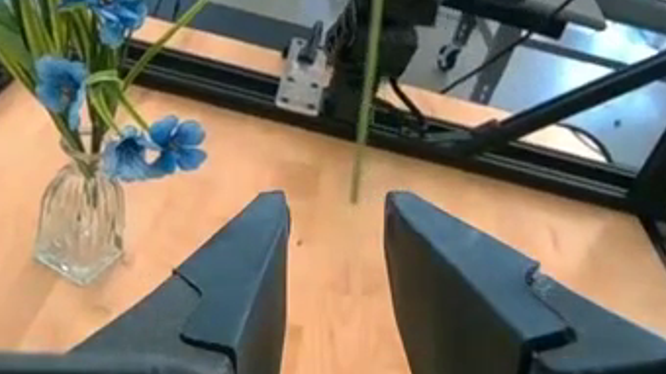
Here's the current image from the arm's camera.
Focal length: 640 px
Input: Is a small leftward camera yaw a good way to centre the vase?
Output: yes
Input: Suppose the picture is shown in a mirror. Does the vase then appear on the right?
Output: yes
